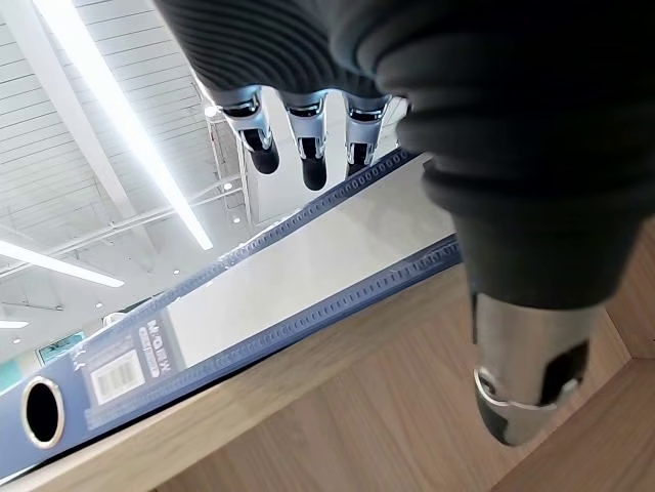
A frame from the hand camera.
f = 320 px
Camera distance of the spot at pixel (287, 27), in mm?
72
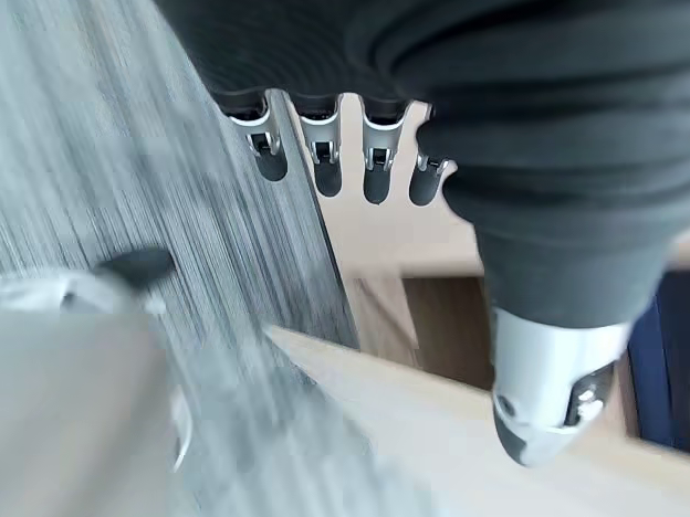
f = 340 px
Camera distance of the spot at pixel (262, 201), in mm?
664
